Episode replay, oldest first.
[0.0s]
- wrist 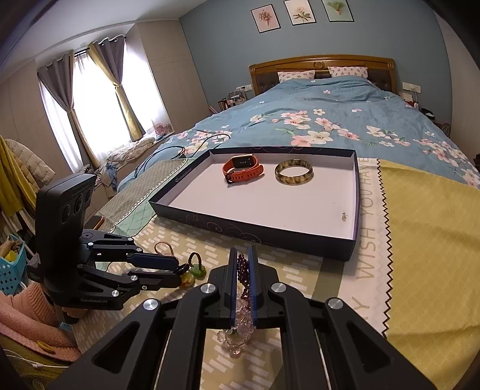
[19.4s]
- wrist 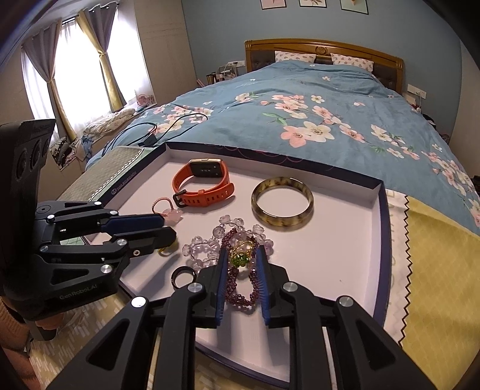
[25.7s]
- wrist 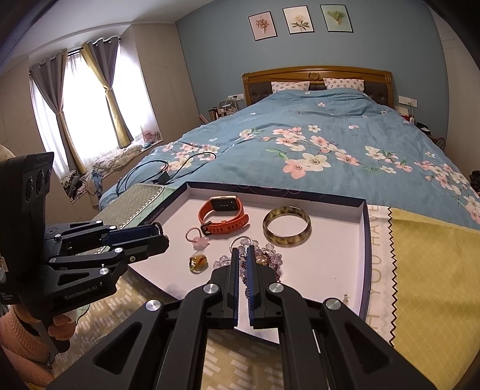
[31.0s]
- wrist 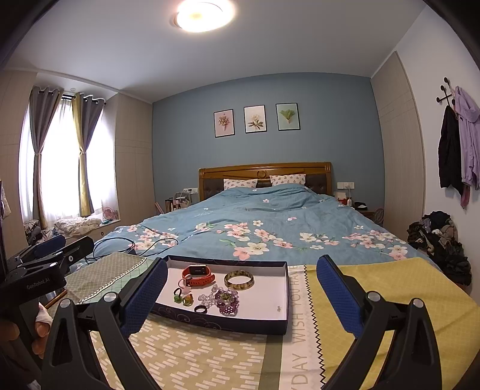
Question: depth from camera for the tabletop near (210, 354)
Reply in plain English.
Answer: Roughly 0.18 meters from the viewpoint.

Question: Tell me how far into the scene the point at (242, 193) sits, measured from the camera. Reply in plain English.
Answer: The depth is 2.12 meters.

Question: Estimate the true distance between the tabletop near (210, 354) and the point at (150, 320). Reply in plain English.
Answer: Estimated: 0.12 meters.

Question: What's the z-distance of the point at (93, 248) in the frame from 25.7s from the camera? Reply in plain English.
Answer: Roughly 0.14 meters.

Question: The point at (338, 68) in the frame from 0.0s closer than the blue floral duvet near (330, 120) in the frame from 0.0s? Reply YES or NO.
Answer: NO

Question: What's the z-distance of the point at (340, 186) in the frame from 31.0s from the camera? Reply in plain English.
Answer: That's 2.20 meters.

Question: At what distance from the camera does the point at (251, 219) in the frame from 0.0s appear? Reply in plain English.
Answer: It's about 0.23 meters away.

